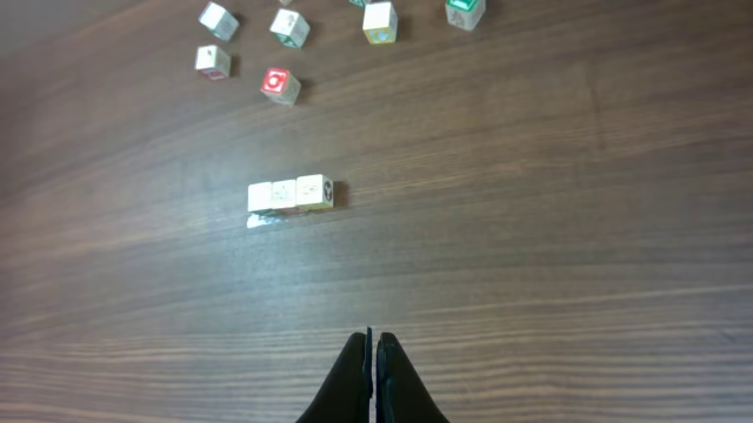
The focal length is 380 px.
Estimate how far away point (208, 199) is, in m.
0.475
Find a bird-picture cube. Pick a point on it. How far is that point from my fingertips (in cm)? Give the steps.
Where the fingertips would meet: at (372, 350), depth ≈ 9.5 cm
Bird-picture cube: at (380, 17), depth ≈ 41.3 cm
Forward = object depth - fingertip depth = 41.3 - 9.5 = 31.8 cm
Right of the fingertips ≈ 0.9 cm
Down from the fingertips ≈ -24.6 cm
Distance = √(forward² + right² + down²) = √(31.8² + 0.9² + (-24.6)²) = 40.2 cm
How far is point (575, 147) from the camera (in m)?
0.352
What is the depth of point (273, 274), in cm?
42.7
